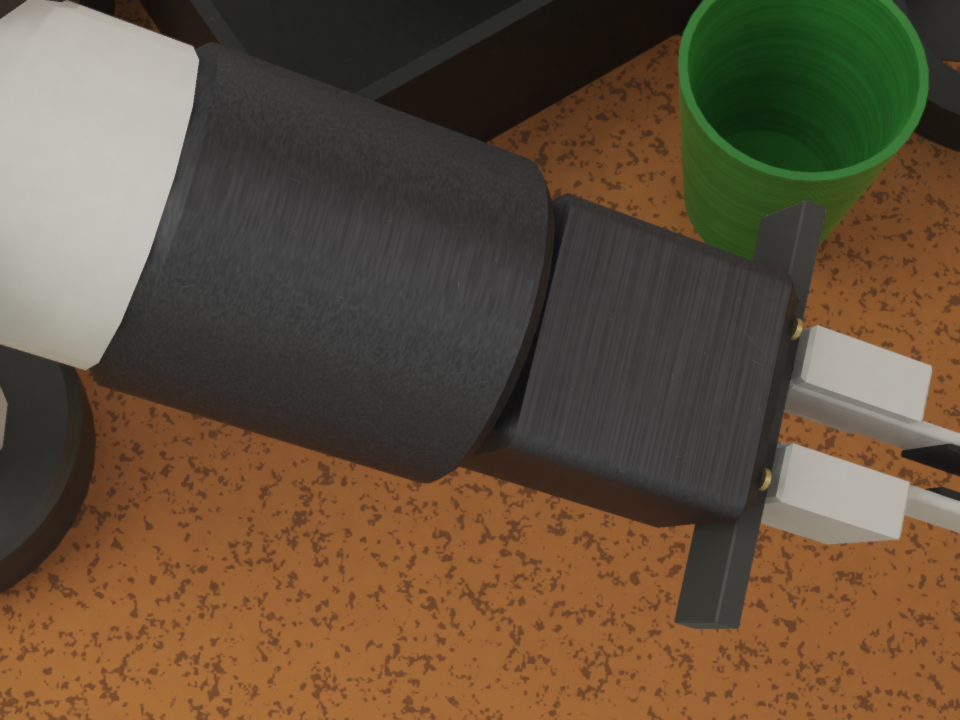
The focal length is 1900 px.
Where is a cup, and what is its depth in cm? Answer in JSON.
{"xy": [791, 108], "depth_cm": 70.0}
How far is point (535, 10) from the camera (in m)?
0.648
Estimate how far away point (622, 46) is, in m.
0.713
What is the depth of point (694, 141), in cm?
63.2
